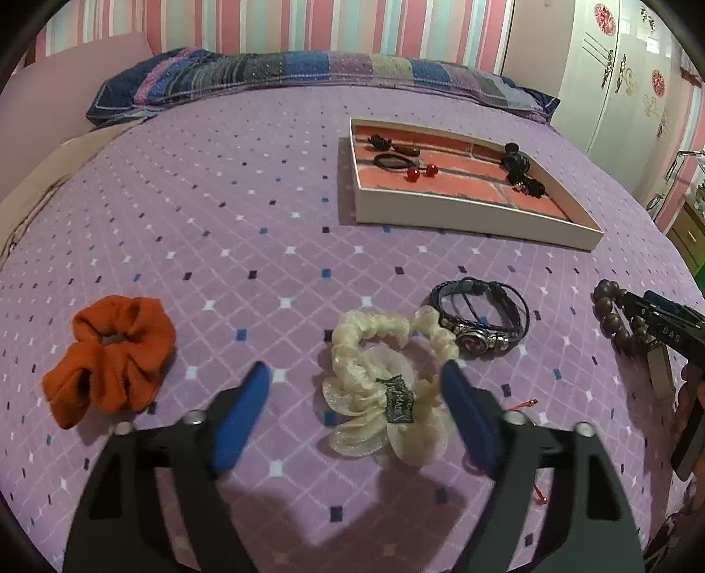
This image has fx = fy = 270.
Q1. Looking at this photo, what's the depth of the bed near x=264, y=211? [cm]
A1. 24.0 cm

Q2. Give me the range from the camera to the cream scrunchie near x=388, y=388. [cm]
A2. 12.2 cm

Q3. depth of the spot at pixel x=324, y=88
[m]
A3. 0.728 m

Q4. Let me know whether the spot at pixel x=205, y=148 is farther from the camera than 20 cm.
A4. Yes

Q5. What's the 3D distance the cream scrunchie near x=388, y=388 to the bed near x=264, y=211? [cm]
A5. 19.6 cm

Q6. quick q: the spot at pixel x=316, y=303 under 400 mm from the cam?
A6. Yes

